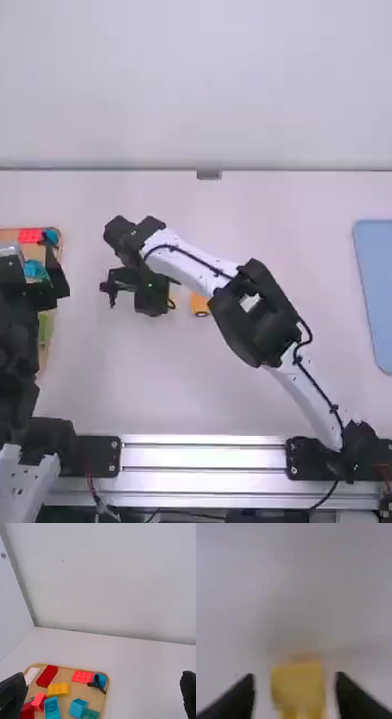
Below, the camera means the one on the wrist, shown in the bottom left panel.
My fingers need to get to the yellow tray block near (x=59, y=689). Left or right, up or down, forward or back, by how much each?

11.7 centimetres left, 27.1 centimetres down and 22.9 centimetres forward

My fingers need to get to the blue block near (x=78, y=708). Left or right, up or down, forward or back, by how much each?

5.8 centimetres left, 26.7 centimetres down and 17.1 centimetres forward

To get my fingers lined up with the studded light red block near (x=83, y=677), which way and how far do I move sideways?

5.8 centimetres left

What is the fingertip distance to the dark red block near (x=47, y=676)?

around 41.7 centimetres

